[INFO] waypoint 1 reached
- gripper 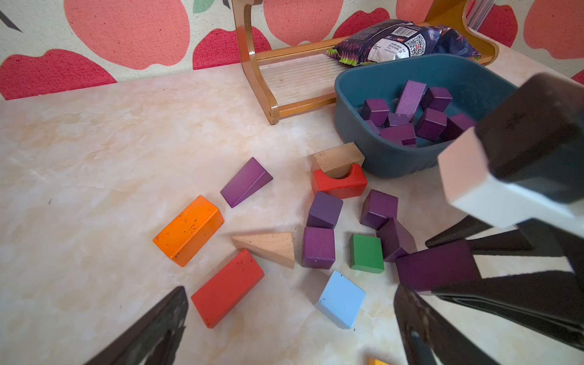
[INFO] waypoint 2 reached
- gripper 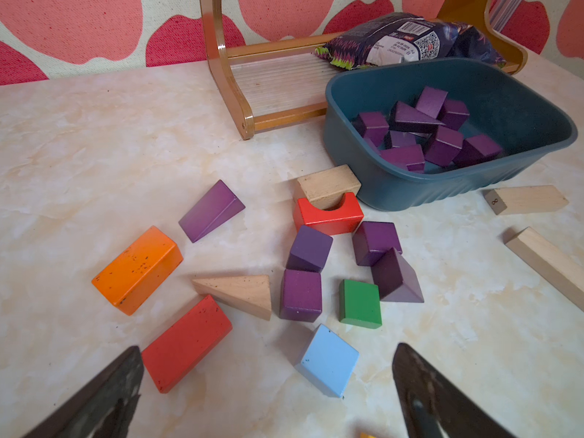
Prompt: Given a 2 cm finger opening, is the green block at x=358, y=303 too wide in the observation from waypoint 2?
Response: Yes

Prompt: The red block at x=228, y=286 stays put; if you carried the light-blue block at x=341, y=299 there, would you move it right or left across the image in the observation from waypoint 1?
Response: left

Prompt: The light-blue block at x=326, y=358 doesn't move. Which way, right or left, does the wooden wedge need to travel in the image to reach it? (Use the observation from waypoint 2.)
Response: right

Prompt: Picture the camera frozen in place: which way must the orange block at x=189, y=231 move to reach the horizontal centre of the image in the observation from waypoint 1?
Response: right

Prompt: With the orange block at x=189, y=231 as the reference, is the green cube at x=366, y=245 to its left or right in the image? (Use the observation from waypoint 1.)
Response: right

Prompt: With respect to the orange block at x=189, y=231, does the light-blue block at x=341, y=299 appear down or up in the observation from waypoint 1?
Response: down

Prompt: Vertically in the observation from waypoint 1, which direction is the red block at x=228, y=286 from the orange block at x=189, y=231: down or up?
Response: down

